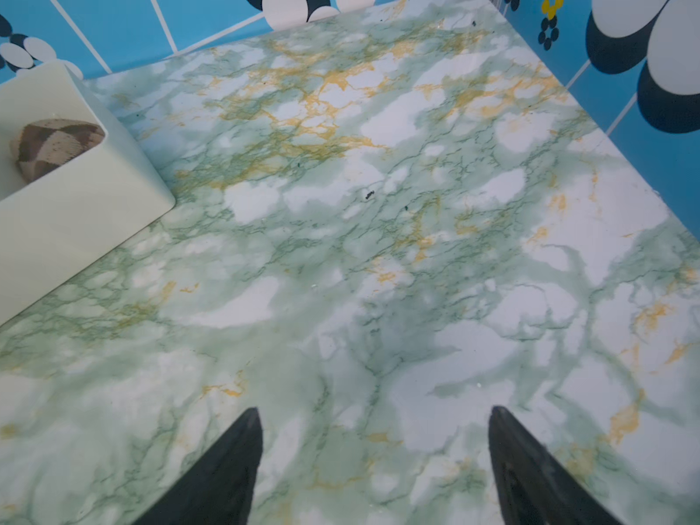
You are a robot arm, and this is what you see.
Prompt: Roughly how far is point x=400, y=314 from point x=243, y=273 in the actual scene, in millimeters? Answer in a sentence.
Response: A string stretched from point x=400, y=314 to point x=243, y=273 would measure 121 millimeters.

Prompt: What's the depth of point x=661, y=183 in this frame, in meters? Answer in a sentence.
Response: From the lens, point x=661, y=183 is about 0.247 meters away.

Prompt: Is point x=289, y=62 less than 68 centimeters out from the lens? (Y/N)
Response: Y

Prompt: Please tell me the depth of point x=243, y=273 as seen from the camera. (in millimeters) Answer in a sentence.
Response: In camera coordinates, point x=243, y=273 has a depth of 229 millimeters.

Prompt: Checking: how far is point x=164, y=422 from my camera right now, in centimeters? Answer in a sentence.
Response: Point x=164, y=422 is at a depth of 19.5 centimeters.

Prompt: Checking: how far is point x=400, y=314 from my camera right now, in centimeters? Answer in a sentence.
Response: The range from the camera to point x=400, y=314 is 20.0 centimeters.

